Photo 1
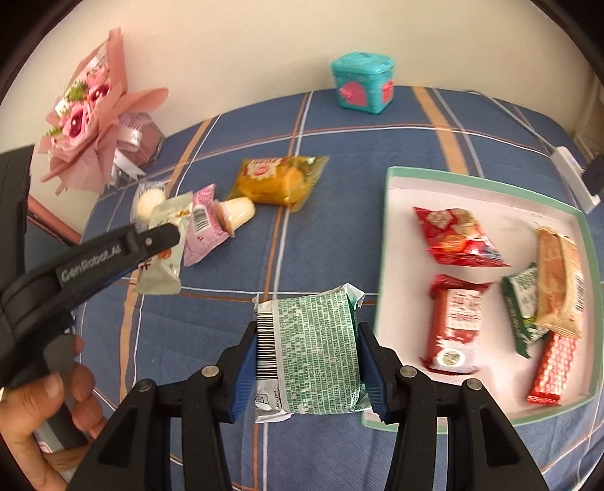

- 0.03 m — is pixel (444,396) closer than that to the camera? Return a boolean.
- false
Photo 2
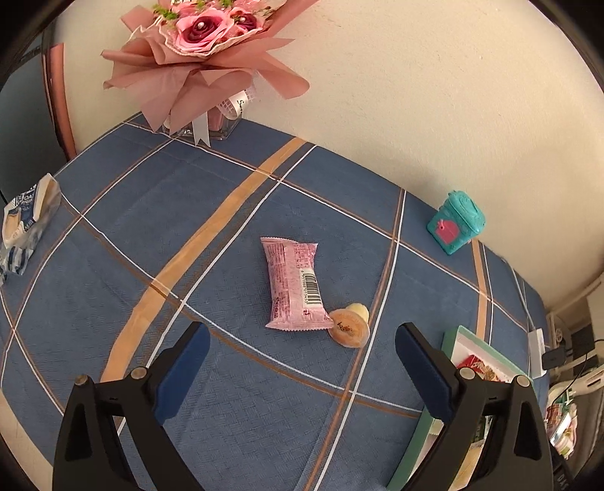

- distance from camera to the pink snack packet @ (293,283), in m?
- 0.225 m
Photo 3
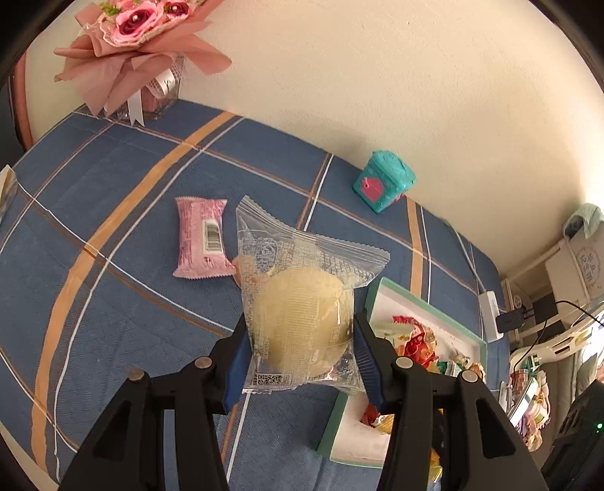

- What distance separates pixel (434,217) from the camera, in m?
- 0.489 m
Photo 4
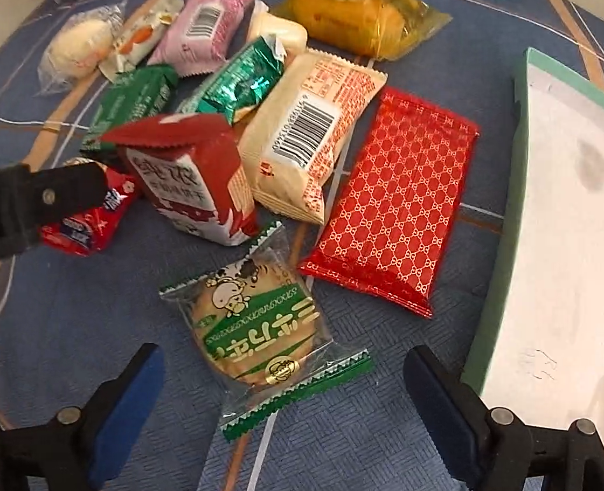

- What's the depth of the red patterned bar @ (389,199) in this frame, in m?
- 0.148 m
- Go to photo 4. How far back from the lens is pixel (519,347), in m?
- 0.129 m
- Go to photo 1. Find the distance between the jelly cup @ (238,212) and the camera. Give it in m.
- 0.244 m
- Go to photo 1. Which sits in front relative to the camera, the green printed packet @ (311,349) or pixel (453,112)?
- the green printed packet @ (311,349)
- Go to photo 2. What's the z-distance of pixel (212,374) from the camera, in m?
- 0.190 m
